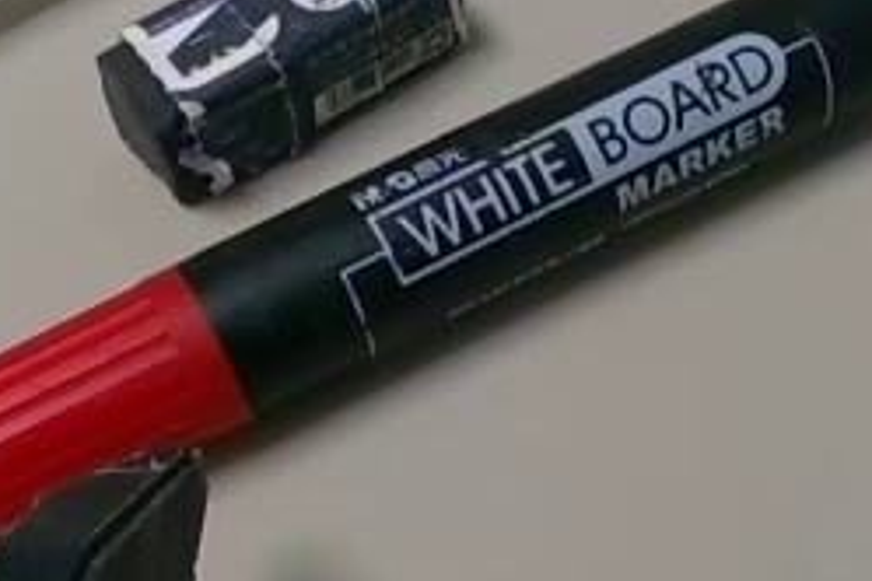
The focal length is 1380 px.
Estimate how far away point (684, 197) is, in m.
0.15
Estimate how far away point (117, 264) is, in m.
0.16
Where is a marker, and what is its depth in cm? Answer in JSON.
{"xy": [516, 211], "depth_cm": 14.3}
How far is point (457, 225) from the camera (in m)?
0.14
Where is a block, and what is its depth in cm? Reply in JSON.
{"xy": [285, 47], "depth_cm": 15.4}
